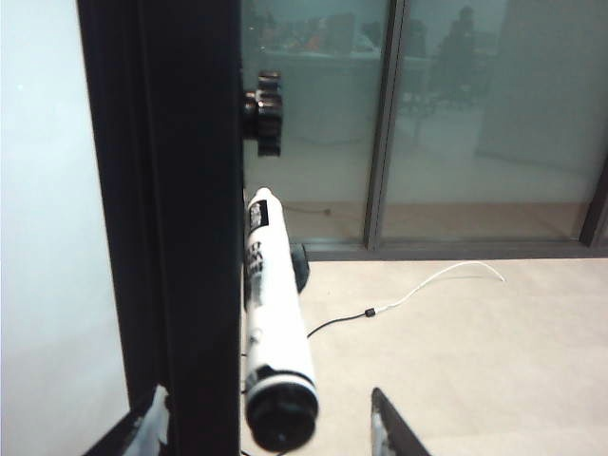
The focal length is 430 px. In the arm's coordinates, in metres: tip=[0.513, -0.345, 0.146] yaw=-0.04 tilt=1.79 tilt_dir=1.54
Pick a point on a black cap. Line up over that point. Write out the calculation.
Black cap: pixel (282, 418)
Where the gripper would land: (269, 394)
Offset right in the image ≈ 0.004 m
Offset up in the image ≈ -0.011 m
Image right, in the arm's axes = (cos(yaw), sin(yaw)) = (cos(-0.04), sin(-0.04)) = (0.999, -0.040)
Image up, in the arm's axes = (-sin(yaw), cos(yaw)) = (0.040, 0.999)
Move = offset right · image right + offset up · image up = 0.004 · (0.999, -0.040) + (-0.011) · (0.040, 0.999) = (0.004, -0.011) m
Target = tip + move = (0.513, -0.345) + (0.004, -0.011) = (0.517, -0.356) m
Length of the move = √(0.004² + (-0.011)²) = 0.012 m
Already lined up (within 0.02 m)? 0.012 < 0.02, so yes
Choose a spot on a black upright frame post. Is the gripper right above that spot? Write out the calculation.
Black upright frame post: pixel (180, 218)
Where the gripper would land: (269, 394)
Offset right in the image ≈ -0.026 m
Offset up in the image ≈ 0.027 m
Image right, in the arm's axes = (cos(yaw), sin(yaw)) = (cos(-0.04), sin(-0.04)) = (0.999, -0.040)
Image up, in the arm's axes = (-sin(yaw), cos(yaw)) = (0.040, 0.999)
Move = offset right · image right + offset up · image up = -0.026 · (0.999, -0.040) + 0.027 · (0.040, 0.999) = (-0.025, 0.028) m
Target = tip + move = (0.513, -0.345) + (-0.025, 0.028) = (0.488, -0.317) m
Length of the move = √((-0.025)² + 0.028²) = 0.038 m
Lined up (within 0.02 m)? 0.038 ≥ 0.02, so no
